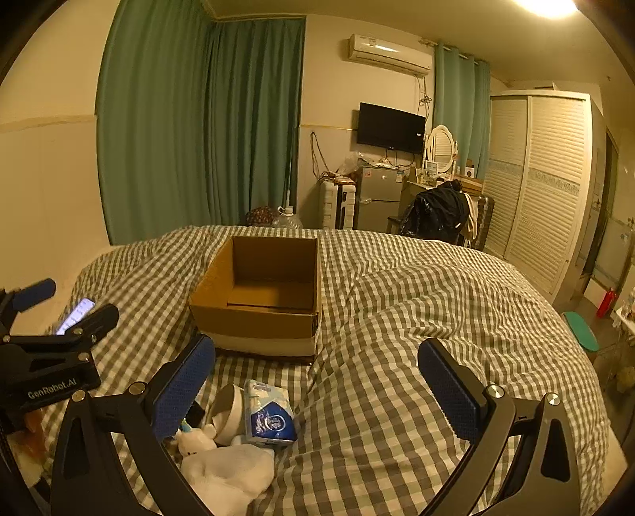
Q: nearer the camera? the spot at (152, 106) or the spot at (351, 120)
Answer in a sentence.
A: It looks like the spot at (152, 106) is nearer.
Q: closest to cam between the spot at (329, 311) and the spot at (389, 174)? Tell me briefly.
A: The spot at (329, 311), by the look of it.
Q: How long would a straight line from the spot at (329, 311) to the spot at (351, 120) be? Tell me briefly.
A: Approximately 2.3 metres.
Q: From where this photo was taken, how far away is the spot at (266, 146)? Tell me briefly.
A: Approximately 2.3 metres.
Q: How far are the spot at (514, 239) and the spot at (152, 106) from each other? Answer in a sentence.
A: My estimate is 3.4 metres.
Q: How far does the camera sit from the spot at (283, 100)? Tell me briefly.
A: Depth: 2.0 metres.
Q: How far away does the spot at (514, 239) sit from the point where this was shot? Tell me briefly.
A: About 2.0 metres.
